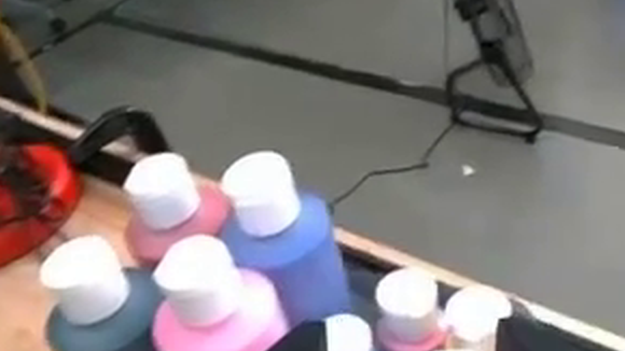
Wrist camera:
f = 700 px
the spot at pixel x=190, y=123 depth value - 239 centimetres
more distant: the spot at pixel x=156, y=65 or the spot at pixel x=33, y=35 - the spot at pixel x=33, y=35
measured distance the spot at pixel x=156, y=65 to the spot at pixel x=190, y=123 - 52 centimetres
